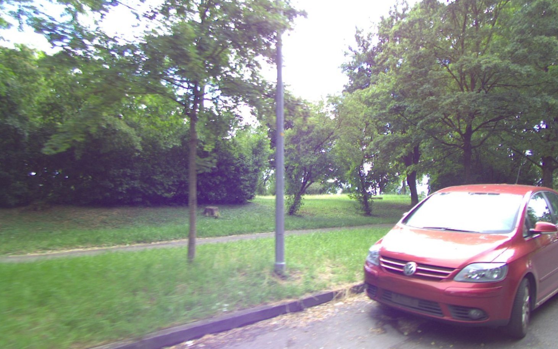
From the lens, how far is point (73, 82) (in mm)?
5221

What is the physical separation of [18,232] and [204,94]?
7.39 m

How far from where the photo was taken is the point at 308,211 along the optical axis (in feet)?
61.2

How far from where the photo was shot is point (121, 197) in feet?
48.1

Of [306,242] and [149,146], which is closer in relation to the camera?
[306,242]

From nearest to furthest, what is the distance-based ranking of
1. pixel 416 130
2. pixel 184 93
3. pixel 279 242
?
1. pixel 184 93
2. pixel 279 242
3. pixel 416 130

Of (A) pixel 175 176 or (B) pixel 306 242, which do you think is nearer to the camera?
(B) pixel 306 242

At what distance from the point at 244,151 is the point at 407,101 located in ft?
29.2

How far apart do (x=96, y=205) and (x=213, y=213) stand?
4.25m

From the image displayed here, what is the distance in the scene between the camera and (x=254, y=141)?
64.6 feet

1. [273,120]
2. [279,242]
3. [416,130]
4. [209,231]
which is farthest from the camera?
[416,130]

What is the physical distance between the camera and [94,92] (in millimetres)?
6373

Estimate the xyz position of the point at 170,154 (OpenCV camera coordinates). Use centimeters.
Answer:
(-436, -76, 1514)

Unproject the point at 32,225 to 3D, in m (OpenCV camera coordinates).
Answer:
(-7.13, 1.41, 10.79)

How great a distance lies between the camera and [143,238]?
10.4 metres

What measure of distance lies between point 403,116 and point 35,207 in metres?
12.1

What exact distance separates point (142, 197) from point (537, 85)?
45.8ft

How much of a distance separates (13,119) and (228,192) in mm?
8732

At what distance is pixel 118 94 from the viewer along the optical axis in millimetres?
6075

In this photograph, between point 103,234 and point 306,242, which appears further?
point 103,234

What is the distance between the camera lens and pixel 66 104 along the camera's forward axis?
1279 centimetres

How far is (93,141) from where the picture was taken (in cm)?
1272

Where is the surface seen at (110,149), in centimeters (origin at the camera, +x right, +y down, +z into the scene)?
(-608, -87, 1360)
